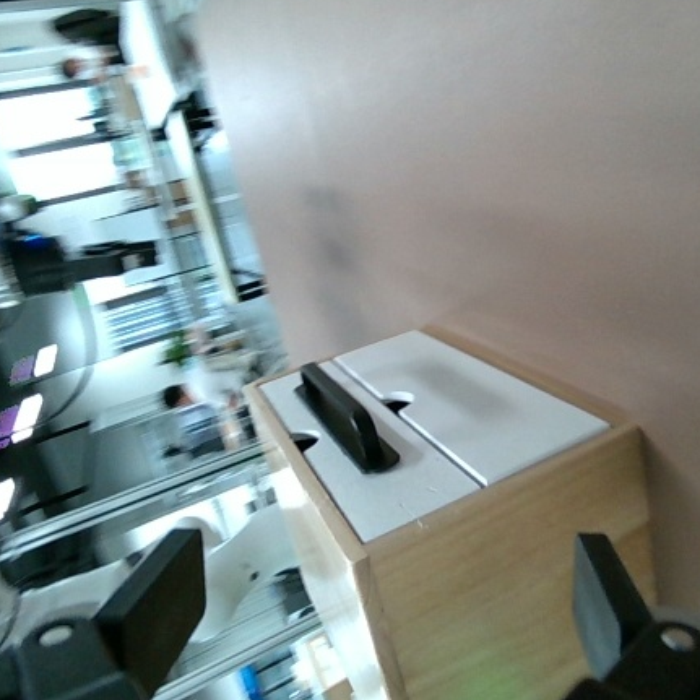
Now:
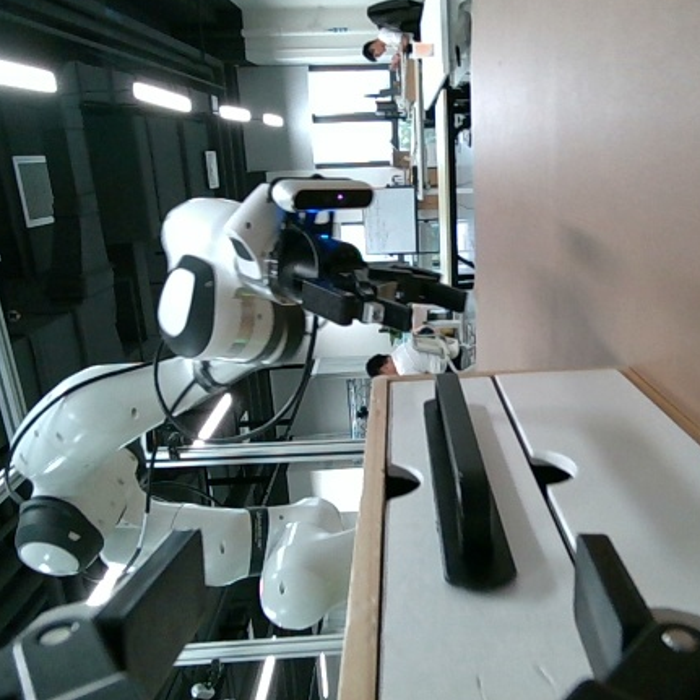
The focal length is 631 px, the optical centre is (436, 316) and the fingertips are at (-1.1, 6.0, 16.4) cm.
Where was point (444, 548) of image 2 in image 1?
[353, 460]
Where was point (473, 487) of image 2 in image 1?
[363, 418]
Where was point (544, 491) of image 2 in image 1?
[398, 414]
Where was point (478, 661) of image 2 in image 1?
[397, 498]
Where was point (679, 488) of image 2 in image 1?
[475, 387]
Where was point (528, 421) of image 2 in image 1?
[372, 379]
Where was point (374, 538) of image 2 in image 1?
[308, 470]
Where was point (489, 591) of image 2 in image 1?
[388, 470]
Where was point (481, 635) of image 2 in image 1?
[393, 488]
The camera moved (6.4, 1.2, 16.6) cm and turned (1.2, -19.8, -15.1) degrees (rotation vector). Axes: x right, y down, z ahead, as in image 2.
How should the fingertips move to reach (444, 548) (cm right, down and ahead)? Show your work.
Same point in image 1: (353, 460)
Lens distortion: small
Without the rotation = (353, 460) rotated by (-1.2, 19.8, 15.1) degrees = (534, 477)
Shift in x = 534 - 444 = 90 px
Pixels from centre = 534 - 436 = 98 px
Depth = (focal length · move right - pixels from centre · move ahead) / shift = (631 · 6.4 - 98 · 16.6) / 90 = (4038.4 - 1626.8) / 90 = 2411.6 / 90 = 26.8 cm
Right of the camera = (x - centre x) · depth / focal length = (444 - 436) · 26.8 / 631 = 0.3 cm
Down from the camera = (y - centre y) · depth / focal length = (548 - 316) · 26.8 / 631 = 9.9 cm
Offset = (right, down, depth) - fingertips = (0.3, 9.9, 26.8) - (-1.1, 6.0, 16.4) = (1.4, 3.9, 10.4) cm
Between the fingers? no
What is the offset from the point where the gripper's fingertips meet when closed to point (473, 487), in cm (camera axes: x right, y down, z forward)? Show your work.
Same point in image 1: (363, 418)
Lens distortion: small
Without the rotation = (363, 418) rotated by (-1.2, 19.8, 15.1) degrees = (555, 439)
Shift in x = 555 - 473 = 82 px
Pixels from centre = 555 - 436 = 119 px
Depth = (focal length · move right - pixels from centre · move ahead) / shift = (631 · 6.4 - 119 · 16.6) / 82 = (4038.4 - 1975.4) / 82 = 2063 / 82 = 25.2 cm
Right of the camera = (x - centre x) · depth / focal length = (473 - 436) · 25.2 / 631 = 1.5 cm
Down from the camera = (y - centre y) · depth / focal length = (487 - 316) · 25.2 / 631 = 6.8 cm
Offset = (right, down, depth) - fingertips = (1.5, 6.8, 25.2) - (-1.1, 6.0, 16.4) = (2.6, 0.8, 8.8) cm
Between the fingers? no
